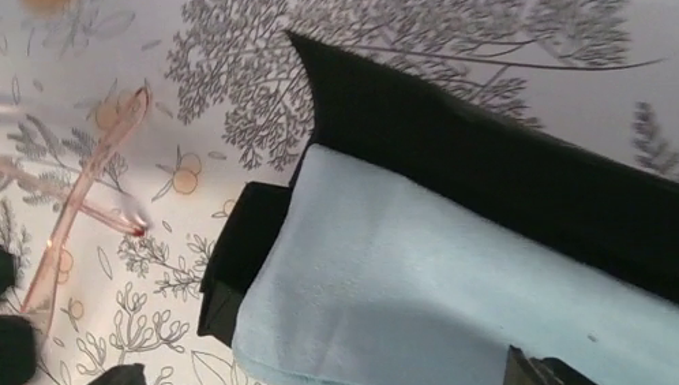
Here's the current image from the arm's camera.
Between pixel (671, 22) and pixel (40, 105), which is at greater depth? Answer: pixel (40, 105)
Pick the nearer of pixel (101, 152) and pixel (382, 275). Answer: pixel (382, 275)
In the actual world, pixel (101, 152) is how far from pixel (625, 224)? Answer: 18.6 cm
Determine the distance from pixel (75, 41) to pixel (353, 137). Answer: 14.5 cm
